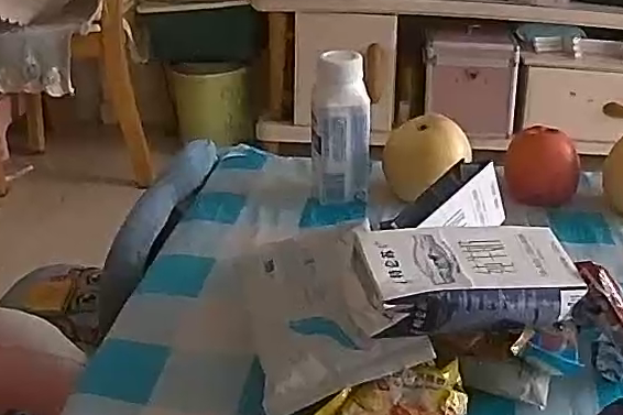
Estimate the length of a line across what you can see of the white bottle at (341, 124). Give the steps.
Real size ≈ 14.2 cm
Opposite edges: (341, 50), (341, 205)
Apparent size = 205 − 50 = 155 px
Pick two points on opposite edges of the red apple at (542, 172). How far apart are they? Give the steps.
Real size ≈ 7.8 cm
Opposite edges: (542, 124), (542, 208)
Apparent size = 208 − 124 = 84 px
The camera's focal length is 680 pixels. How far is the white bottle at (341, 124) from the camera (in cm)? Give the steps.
Depth = focal length × real size ÷ apparent size = 680 × 14.2 ÷ 155 = 62.3 cm
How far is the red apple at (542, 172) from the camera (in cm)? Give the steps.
Depth = focal length × real size ÷ apparent size = 680 × 7.8 ÷ 84 = 63.1 cm
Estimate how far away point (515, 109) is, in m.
1.570
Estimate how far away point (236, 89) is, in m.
1.702
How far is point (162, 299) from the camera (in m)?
0.496
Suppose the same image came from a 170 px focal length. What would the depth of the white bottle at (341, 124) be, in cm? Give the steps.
Depth = focal length × real size ÷ apparent size = 170 × 14.2 ÷ 155 = 15.6 cm
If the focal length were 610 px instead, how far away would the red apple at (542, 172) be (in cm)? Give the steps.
Depth = focal length × real size ÷ apparent size = 610 × 7.8 ÷ 84 = 56.6 cm
